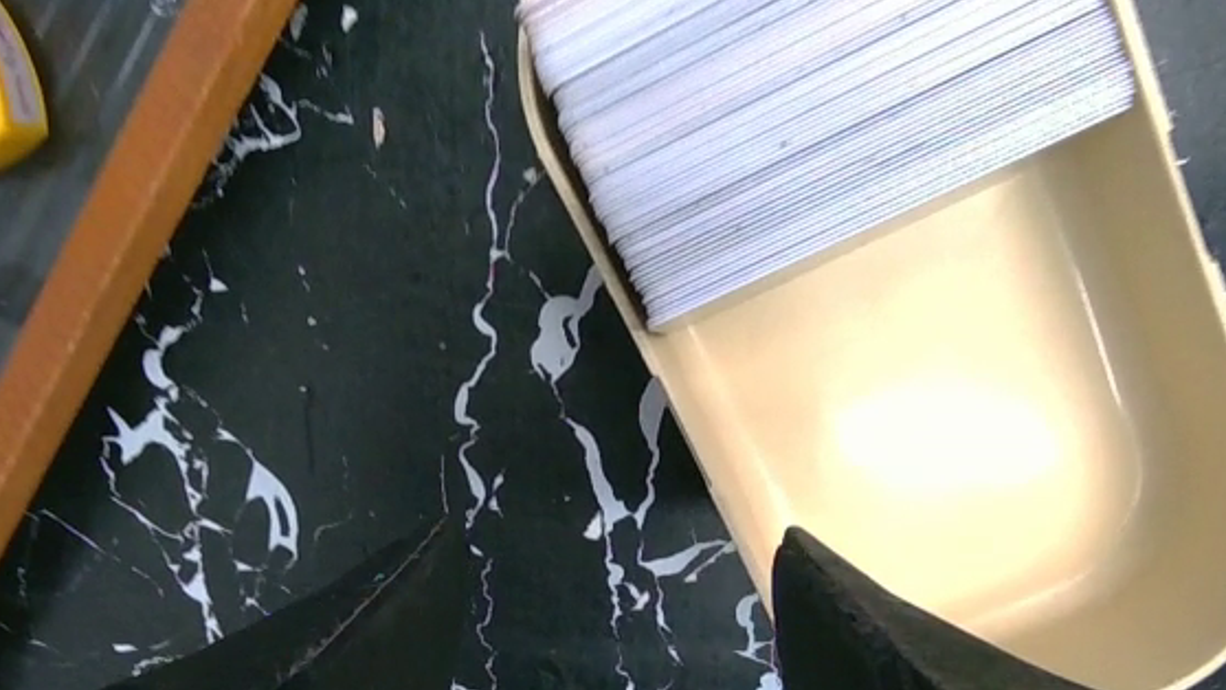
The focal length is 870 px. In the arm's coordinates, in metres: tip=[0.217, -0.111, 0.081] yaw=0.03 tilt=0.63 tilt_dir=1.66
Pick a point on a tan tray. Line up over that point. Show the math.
Tan tray: at (1000, 398)
Where the gripper would land: (632, 450)
Error right in the picture ≈ 0.086 m
Error up in the picture ≈ 0.014 m
Picture right, in the arm's axes = (cos(yaw), sin(yaw)) = (cos(0.03), sin(0.03)) = (1.000, 0.030)
Picture up, in the arm's axes = (-sin(yaw), cos(yaw)) = (-0.030, 1.000)
Move = error right * picture right + error up * picture up = 0.086 * (1.000, 0.030) + 0.014 * (-0.030, 1.000) = (0.086, 0.017) m
New position = tip + move = (0.217, -0.111) + (0.086, 0.017) = (0.303, -0.094) m
Length of the move = sqrt(0.086^2 + 0.017^2) = 0.088 m
Already lined up (within 0.02 m)? 0.088 >= 0.02, so no
